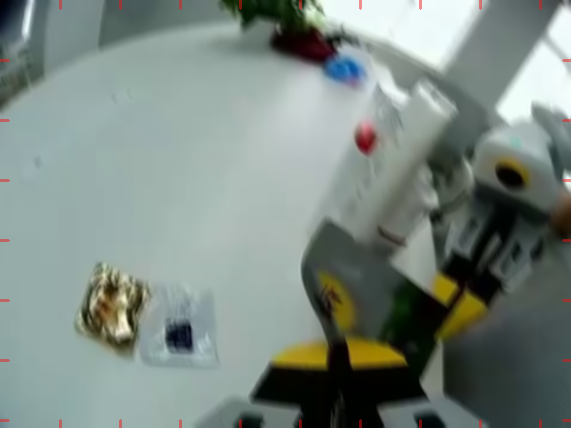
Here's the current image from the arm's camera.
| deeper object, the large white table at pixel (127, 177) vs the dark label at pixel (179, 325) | The large white table. |
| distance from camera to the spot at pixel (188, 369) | 6.0 in. |
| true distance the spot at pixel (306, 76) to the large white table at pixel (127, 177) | 23.4 in. |
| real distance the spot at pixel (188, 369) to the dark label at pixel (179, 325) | 1.4 in. |
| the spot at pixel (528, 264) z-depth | 4.5 in. |
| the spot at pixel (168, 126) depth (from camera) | 13.5 in. |
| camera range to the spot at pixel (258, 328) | 7.3 in. |
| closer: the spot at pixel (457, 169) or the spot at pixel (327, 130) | The spot at pixel (327, 130). |
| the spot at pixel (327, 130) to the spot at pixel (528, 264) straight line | 15.5 in. |
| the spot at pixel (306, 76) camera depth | 26.3 in. |
